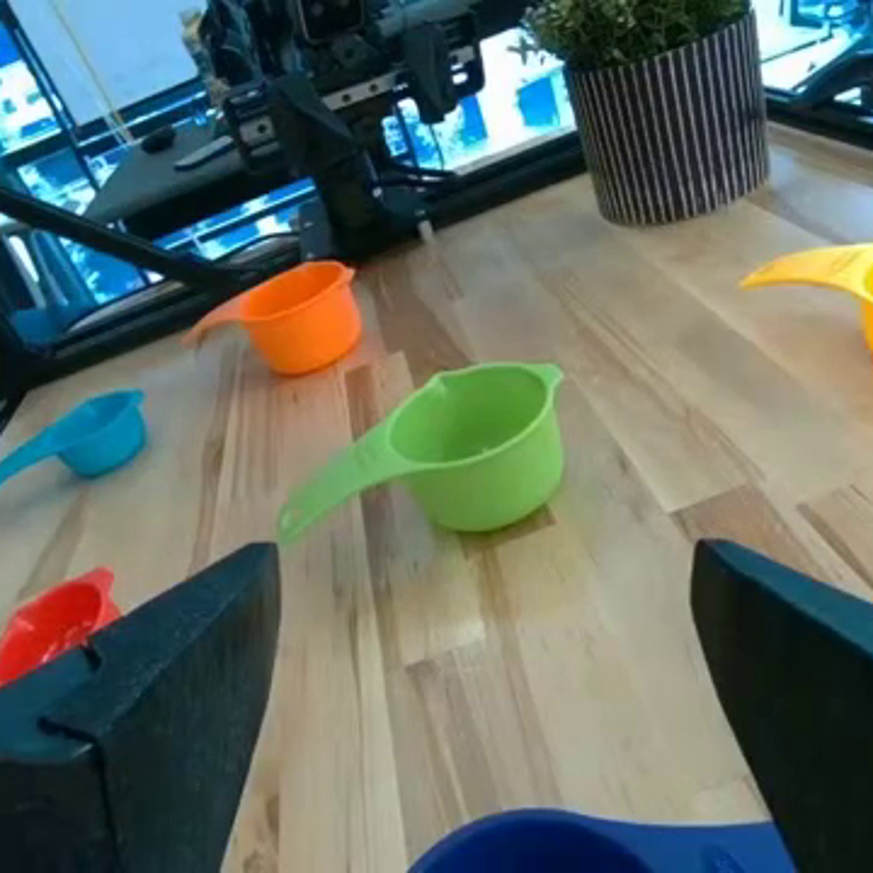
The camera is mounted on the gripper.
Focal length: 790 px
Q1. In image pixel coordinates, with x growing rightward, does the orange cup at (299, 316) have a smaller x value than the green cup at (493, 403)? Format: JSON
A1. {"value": "yes"}

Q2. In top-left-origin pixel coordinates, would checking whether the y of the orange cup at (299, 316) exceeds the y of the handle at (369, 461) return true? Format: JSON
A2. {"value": "no"}

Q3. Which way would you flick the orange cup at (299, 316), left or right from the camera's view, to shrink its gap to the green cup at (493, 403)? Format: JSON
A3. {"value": "right"}

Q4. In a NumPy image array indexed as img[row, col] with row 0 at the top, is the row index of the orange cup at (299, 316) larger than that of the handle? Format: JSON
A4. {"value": "no"}

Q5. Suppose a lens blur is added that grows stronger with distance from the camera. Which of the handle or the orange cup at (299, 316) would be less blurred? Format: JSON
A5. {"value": "the handle"}

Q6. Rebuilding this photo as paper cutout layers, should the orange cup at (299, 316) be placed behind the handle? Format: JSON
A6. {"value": "yes"}

